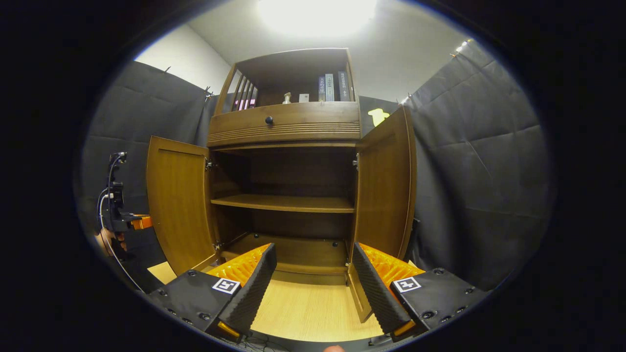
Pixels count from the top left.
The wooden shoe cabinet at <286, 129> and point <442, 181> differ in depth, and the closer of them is the wooden shoe cabinet at <286, 129>.
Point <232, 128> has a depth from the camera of 47.8 cm.
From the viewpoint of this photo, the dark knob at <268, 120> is 45.0 cm away.
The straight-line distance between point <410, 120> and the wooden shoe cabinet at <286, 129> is 36.8 cm.
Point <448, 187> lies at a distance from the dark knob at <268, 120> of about 95.7 cm.
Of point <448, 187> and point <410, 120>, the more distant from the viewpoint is point <448, 187>.
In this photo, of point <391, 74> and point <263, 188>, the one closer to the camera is point <263, 188>.
